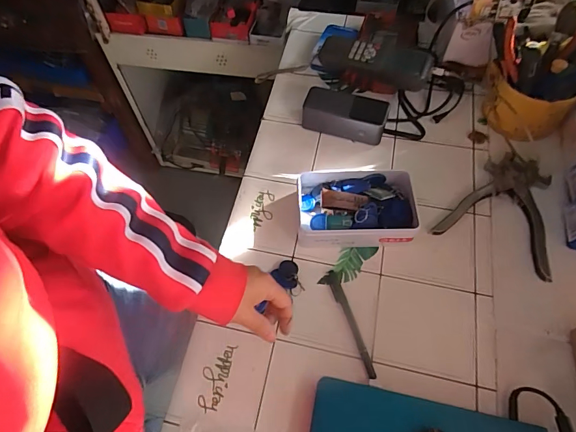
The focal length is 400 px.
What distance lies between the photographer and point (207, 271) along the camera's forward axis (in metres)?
0.348

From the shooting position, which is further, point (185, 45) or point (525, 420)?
point (185, 45)

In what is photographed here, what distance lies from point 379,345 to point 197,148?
1069 mm

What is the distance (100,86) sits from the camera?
1.150 m

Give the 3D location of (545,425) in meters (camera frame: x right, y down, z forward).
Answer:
(0.259, 0.212, 0.419)

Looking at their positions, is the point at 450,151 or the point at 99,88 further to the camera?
the point at 99,88

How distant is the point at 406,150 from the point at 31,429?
58.1cm

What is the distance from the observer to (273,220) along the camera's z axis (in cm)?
57.5

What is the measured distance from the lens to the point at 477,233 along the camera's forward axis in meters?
0.556

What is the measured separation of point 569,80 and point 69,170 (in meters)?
0.616

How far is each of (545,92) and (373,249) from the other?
12.50 inches

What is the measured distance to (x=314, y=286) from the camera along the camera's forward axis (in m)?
0.523

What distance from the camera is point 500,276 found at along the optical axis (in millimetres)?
527

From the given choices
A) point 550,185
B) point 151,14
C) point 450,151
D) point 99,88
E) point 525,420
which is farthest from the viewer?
point 99,88

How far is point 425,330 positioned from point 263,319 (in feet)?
0.728

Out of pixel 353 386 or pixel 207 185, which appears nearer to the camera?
pixel 353 386

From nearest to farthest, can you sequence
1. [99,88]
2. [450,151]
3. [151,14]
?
[450,151] < [151,14] < [99,88]

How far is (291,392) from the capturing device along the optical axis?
44.8 centimetres

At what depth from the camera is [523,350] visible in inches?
18.91

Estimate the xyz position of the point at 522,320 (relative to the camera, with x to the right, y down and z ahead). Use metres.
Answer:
(0.282, 0.126, 0.497)

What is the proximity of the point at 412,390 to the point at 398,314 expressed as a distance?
8.8 cm

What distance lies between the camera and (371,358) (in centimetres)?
48.0

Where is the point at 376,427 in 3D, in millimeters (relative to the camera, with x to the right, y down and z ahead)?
(91, 218, 416)
